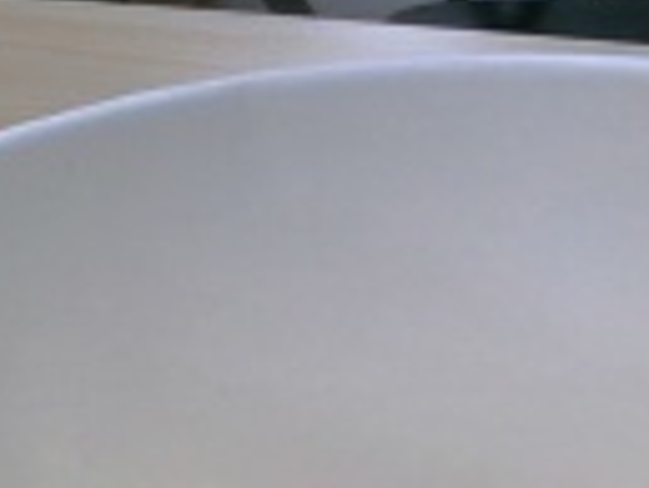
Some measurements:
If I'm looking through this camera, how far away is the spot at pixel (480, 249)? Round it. I'd say 11 cm.
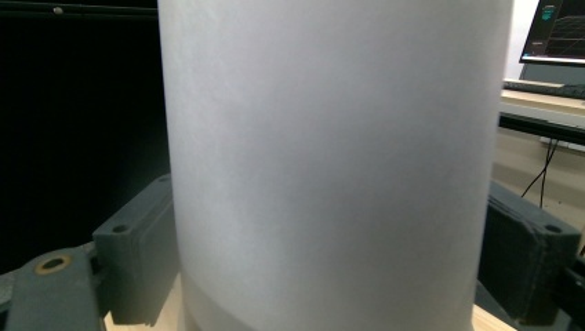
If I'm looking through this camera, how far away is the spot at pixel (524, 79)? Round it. I'd say 153 cm.
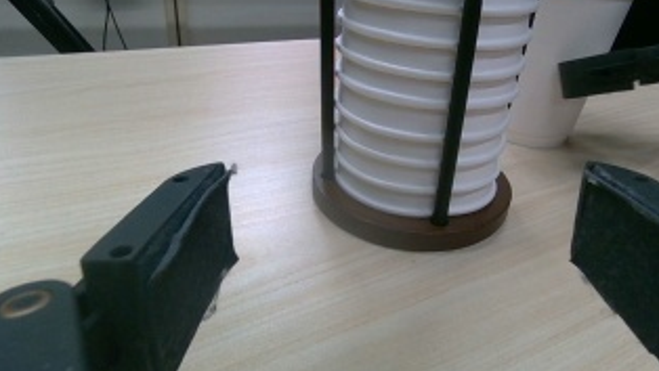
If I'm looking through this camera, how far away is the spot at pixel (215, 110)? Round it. I'd say 34 cm.
